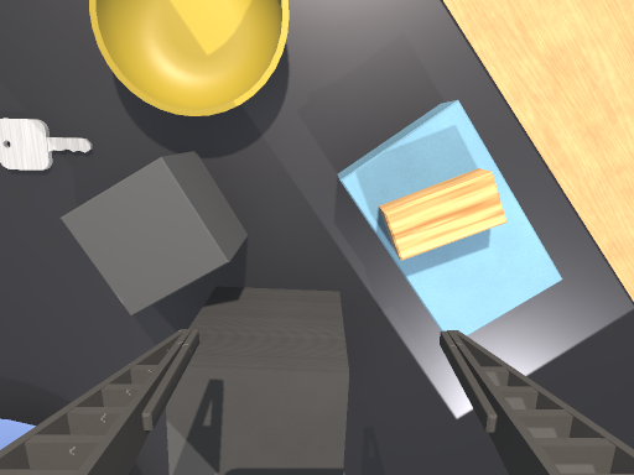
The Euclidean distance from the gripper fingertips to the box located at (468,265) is 0.122 metres.
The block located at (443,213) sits 0.097 metres from the gripper's fingertips.
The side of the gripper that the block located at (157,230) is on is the left.
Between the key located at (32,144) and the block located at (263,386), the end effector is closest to the block.
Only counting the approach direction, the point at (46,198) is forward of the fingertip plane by 0.127 metres.
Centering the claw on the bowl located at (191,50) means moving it 0.064 metres to the left and 0.091 metres up.
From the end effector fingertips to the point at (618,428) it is 0.261 metres.
